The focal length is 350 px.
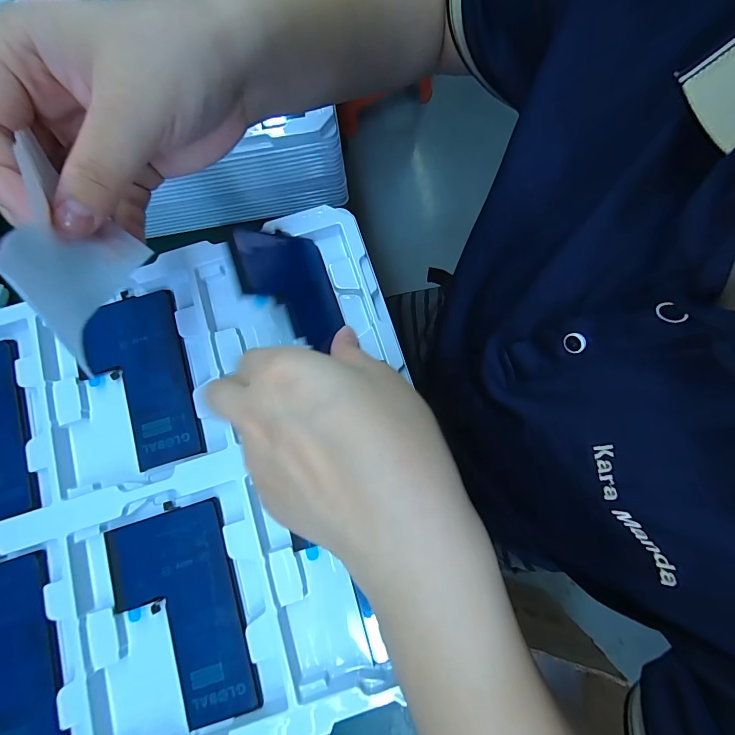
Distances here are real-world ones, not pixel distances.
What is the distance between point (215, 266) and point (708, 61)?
0.828ft

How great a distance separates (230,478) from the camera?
0.20 m

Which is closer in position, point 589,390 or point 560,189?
point 589,390

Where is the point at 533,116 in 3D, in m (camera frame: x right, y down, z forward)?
(0.101, -0.154, 0.216)

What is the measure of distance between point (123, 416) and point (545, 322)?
0.866 feet

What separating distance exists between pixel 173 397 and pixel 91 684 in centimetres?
15.2

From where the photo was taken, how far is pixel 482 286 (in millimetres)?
277

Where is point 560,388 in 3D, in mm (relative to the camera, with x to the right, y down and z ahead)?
(116, 12, 211)

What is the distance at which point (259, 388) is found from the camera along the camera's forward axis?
149mm

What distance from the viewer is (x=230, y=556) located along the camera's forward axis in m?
0.20

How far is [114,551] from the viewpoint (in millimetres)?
202

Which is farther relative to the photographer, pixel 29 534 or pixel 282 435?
pixel 29 534

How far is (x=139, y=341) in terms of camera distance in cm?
22.4

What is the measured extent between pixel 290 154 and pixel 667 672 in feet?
1.40

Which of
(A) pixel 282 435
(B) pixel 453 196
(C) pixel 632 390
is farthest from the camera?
(B) pixel 453 196

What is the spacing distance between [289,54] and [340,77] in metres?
0.05

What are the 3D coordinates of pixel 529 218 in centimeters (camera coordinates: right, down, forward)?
(10.9, -10.0, 23.8)

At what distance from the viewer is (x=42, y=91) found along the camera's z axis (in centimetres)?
14.0

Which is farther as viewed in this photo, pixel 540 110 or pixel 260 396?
pixel 540 110

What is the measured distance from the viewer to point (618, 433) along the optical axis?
180 millimetres

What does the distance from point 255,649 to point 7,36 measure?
0.28 metres

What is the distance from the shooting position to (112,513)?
0.20 m

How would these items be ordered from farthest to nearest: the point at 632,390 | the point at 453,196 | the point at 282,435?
the point at 453,196, the point at 632,390, the point at 282,435
